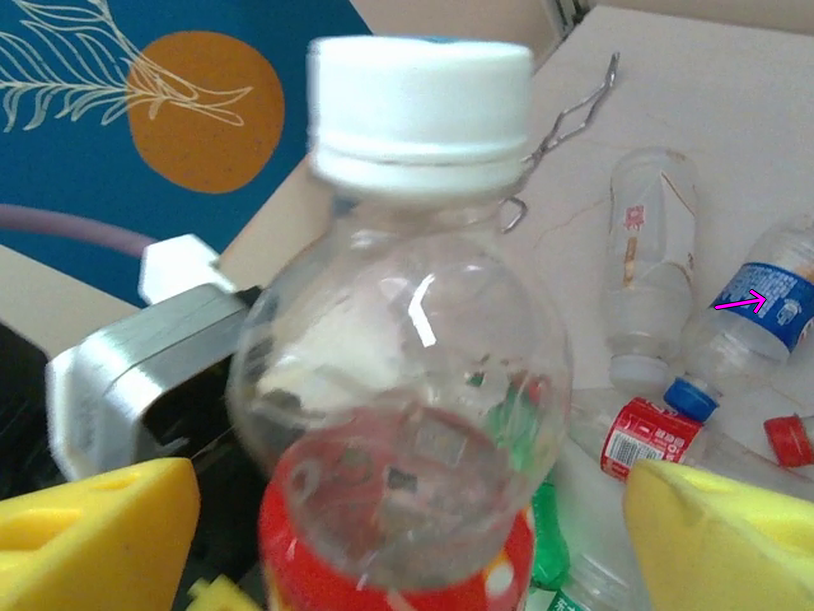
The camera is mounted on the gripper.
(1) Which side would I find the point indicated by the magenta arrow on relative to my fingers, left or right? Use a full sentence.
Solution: Horizontally, the point indicated by the magenta arrow is offset from the gripper to the right.
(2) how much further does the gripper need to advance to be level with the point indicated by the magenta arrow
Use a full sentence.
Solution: Moving straight along its axis, the tool tip reaches the level of the point indicated by the magenta arrow after 22.5 cm.
